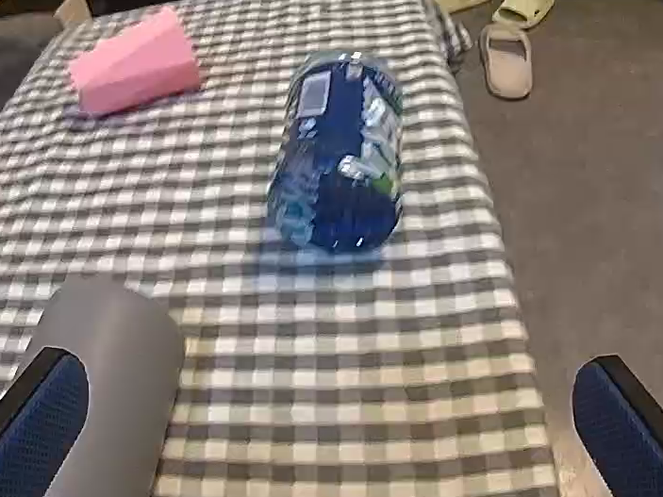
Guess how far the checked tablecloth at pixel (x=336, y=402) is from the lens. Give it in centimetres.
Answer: 25.0
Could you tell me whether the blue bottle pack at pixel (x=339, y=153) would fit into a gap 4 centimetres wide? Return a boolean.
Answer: False
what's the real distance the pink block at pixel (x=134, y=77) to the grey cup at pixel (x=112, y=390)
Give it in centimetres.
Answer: 27.6
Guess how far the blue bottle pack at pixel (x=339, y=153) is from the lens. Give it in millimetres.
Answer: 278
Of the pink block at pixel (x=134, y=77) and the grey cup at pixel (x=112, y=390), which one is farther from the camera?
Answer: pink block
